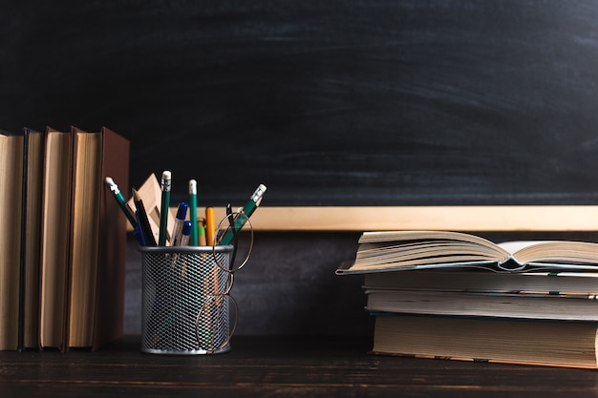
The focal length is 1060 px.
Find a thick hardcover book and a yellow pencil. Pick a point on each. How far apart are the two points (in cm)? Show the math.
Thick hardcover book: pixel (54, 238), depth ≈ 99.5 cm
Yellow pencil: pixel (210, 225), depth ≈ 99.8 cm
Gap across the image ≈ 14.7 cm
Depth gap = 99.8 − 99.5 = 0.3 cm
Total distance = √(gap across the image² + depth gap²) = √(14.7² + 0.3²) = 14.7 cm
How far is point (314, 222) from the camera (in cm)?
108.7
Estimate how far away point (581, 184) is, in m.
1.079
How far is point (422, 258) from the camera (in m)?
0.907
